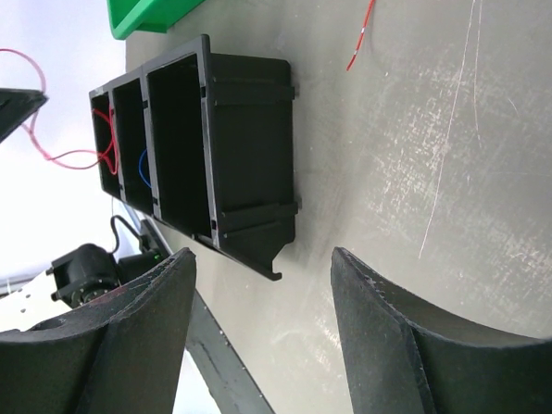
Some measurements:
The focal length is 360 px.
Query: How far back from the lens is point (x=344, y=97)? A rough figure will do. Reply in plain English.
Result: The camera is 24 cm from point (x=344, y=97).
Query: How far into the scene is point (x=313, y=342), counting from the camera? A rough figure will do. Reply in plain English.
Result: Roughly 31 cm from the viewpoint.
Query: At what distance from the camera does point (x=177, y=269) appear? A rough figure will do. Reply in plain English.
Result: Close to 12 cm.
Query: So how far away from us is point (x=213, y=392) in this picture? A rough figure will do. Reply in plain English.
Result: Looks like 50 cm.
